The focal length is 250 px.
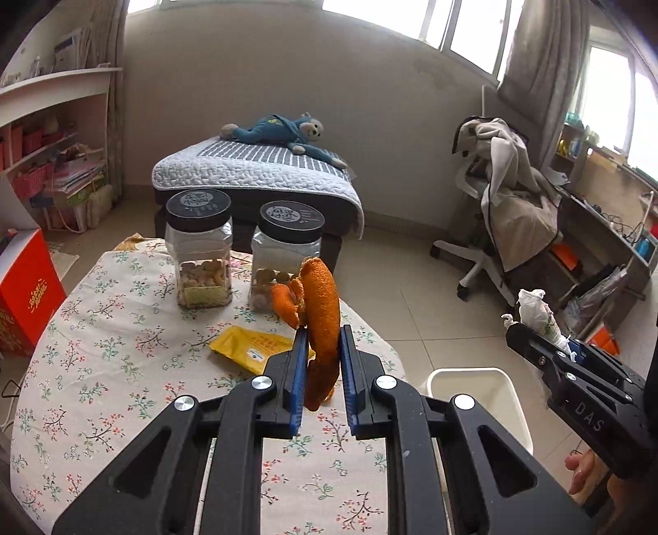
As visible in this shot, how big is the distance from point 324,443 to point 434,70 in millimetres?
1414

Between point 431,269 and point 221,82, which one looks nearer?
point 221,82

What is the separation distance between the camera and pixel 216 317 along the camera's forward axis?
36.0 cm

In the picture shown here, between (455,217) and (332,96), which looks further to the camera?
(455,217)

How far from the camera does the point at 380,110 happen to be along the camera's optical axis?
0.977m

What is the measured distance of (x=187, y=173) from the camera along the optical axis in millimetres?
536

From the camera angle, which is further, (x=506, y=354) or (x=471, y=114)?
(x=471, y=114)

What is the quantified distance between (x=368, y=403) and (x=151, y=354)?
0.333 metres

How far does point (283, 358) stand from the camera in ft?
0.311

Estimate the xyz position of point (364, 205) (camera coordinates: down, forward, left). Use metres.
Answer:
(-0.350, 1.286, -0.210)

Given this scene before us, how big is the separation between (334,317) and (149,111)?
1335mm

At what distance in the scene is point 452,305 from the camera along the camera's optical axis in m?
0.976

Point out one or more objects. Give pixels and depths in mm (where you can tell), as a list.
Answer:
- blue plush monkey [284,132]: 774 mm
- red box [21,296]
- yellow packet [255,348]: 312 mm
- white bin [473,381]: 389 mm
- floral cloth [103,362]
- draped office chair [506,198]: 746 mm

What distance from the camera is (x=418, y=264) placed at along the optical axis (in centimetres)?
116.3

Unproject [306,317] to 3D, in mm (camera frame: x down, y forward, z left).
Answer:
(21, 115, 8)

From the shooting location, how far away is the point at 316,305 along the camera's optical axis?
11.2cm

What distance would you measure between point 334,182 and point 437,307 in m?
0.653

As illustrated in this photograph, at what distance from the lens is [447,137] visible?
3.502ft
